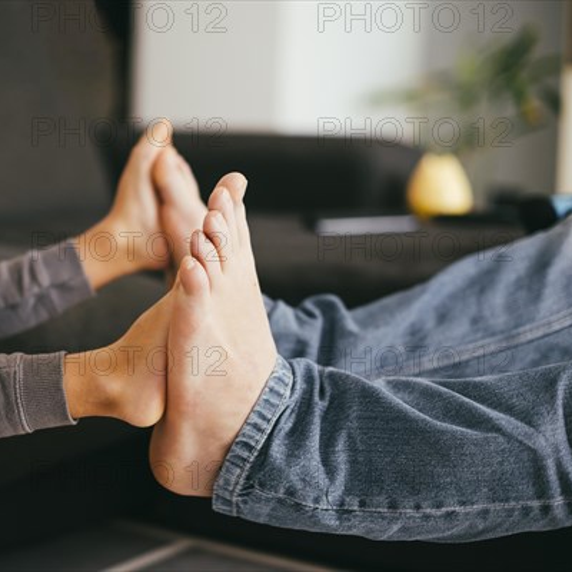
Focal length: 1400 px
Please estimate how far the yellow object seen at (x=439, y=186) lies from the jeans cuff seen at (x=252, y=438). A rough figure will do.
1.2 m
Width of the yellow object please. A rough figure will do.
0.1 m
Need depth of the yellow object from the camera. A rough figure will do.
2.2 m
